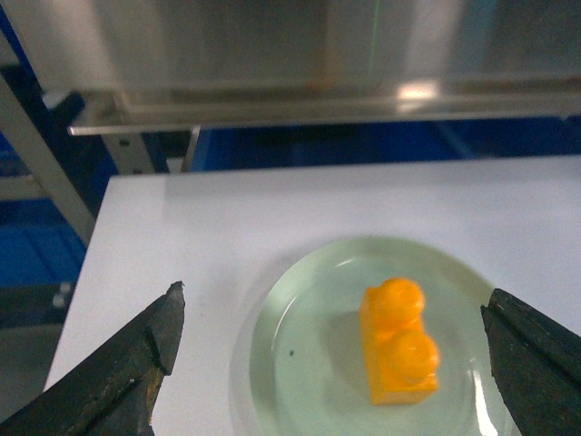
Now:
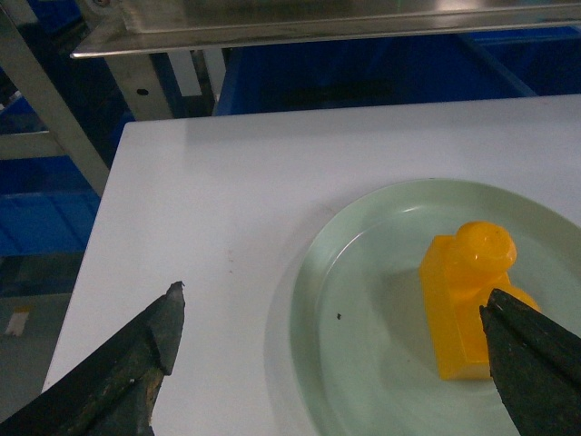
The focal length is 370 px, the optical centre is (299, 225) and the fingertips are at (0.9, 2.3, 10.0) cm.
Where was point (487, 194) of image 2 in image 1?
[415, 249]
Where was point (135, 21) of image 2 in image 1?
[124, 99]
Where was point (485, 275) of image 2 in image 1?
[401, 320]
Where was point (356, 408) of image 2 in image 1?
[303, 430]
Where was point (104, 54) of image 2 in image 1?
[98, 130]
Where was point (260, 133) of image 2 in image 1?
[232, 189]
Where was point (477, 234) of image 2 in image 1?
[395, 288]
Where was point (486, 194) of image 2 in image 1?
[414, 249]
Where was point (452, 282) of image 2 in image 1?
[379, 325]
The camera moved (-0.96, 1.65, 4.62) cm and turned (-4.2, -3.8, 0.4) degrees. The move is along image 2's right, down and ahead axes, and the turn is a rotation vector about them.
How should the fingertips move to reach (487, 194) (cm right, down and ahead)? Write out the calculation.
Same point in image 1: (415, 249)
Lens distortion: small
Without the rotation = (415, 249) rotated by (4.2, 3.8, -0.4) degrees = (442, 221)
Shift in x = 442 - 487 = -45 px
Pixels from centre = 442 - 299 = 143 px
Depth = (focal length * move right - pixels from centre * move ahead) / shift = (370 * (-0.96) - 143 * 4.62) / (-45) = (-355.2 - 660.66) / (-45) = -1015.86 / (-45) = 22.6 cm
Right of the camera = (x - centre x) * depth / focal length = (487 - 299) * 22.6 / 370 = 11.5 cm
Down from the camera = (y - centre y) * depth / focal length = (194 - 225) * 22.6 / 370 = -1.9 cm
From the fingertips = (right, down, depth) - fingertips = (11.5, -1.9, 22.6) - (0.9, 2.3, 10.0) = (10.6, -4.2, 12.6) cm
Is that point where the fingertips would close? no
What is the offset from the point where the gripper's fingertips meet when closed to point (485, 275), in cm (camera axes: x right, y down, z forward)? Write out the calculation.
Same point in image 1: (401, 320)
Lens distortion: small
Without the rotation = (401, 320) rotated by (4.2, 3.8, -0.4) degrees = (427, 292)
Shift in x = 427 - 485 = -58 px
Pixels from centre = 427 - 299 = 128 px
Depth = (focal length * move right - pixels from centre * move ahead) / shift = (370 * (-0.96) - 128 * 4.62) / (-58) = (-355.2 - 591.36) / (-58) = -946.56 / (-58) = 16.3 cm
Right of the camera = (x - centre x) * depth / focal length = (485 - 299) * 16.3 / 370 = 8.2 cm
Down from the camera = (y - centre y) * depth / focal length = (275 - 225) * 16.3 / 370 = 2.2 cm
From the fingertips = (right, down, depth) - fingertips = (8.2, 2.2, 16.3) - (0.9, 2.3, 10.0) = (7.3, -0.1, 6.3) cm
Is that point where the fingertips would close? no
